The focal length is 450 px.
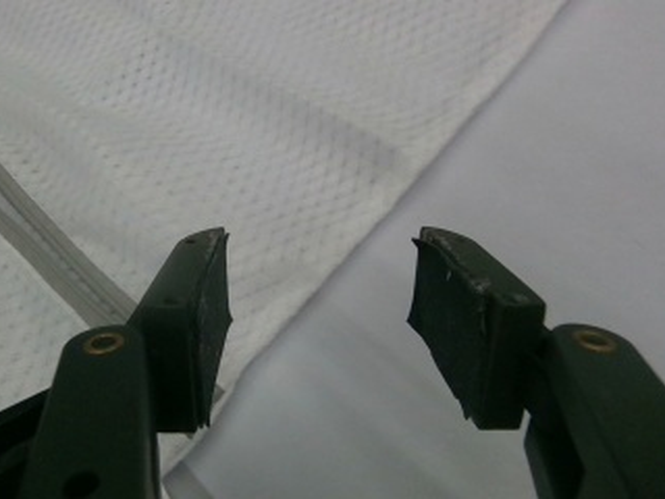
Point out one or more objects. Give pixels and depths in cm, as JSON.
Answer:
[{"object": "zipper tape", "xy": [13, 208], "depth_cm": 17.3}]

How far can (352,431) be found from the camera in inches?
5.38

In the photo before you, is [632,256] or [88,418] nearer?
[88,418]

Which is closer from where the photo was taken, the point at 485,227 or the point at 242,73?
the point at 485,227

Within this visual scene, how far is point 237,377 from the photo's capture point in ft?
0.464

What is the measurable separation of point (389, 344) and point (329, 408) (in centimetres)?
2.8

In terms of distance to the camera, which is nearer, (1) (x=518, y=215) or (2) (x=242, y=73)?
(1) (x=518, y=215)

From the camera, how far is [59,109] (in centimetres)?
19.4

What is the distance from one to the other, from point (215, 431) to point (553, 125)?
169 mm

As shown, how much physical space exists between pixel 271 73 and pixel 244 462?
6.14 inches

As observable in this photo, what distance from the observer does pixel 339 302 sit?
152mm

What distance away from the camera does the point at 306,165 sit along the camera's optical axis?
0.584ft

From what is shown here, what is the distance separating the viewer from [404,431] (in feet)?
0.450

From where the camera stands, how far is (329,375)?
14.2 cm

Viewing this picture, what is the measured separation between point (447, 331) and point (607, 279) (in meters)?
0.099

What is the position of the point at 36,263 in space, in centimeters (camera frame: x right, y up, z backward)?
(-11.3, -0.5, -16.3)

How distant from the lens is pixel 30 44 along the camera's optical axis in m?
0.218

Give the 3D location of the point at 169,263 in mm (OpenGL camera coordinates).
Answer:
(-31, -3, -85)
